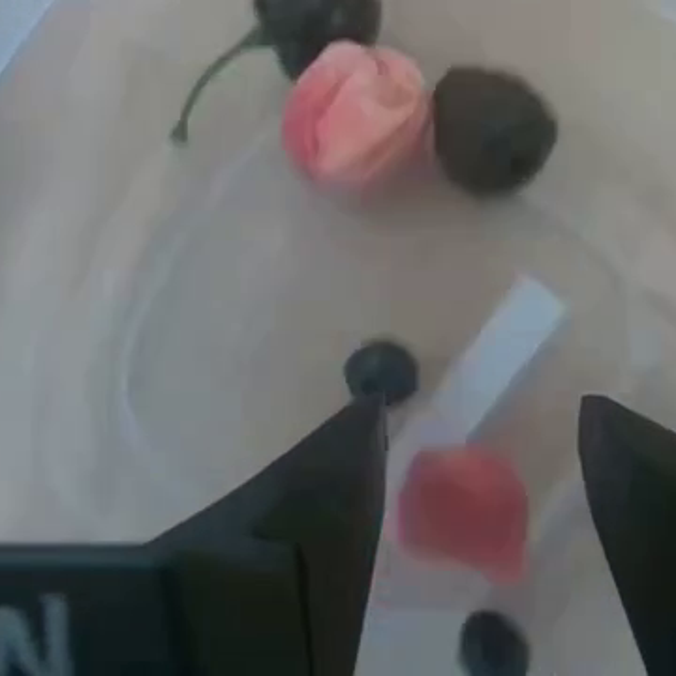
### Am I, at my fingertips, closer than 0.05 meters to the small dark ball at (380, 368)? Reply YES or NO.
YES

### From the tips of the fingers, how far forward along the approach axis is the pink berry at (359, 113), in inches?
1.0 inches

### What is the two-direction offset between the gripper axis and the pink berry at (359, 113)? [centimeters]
2.2 centimeters to the left and 5.5 centimeters up

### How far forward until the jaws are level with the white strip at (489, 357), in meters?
0.031 meters

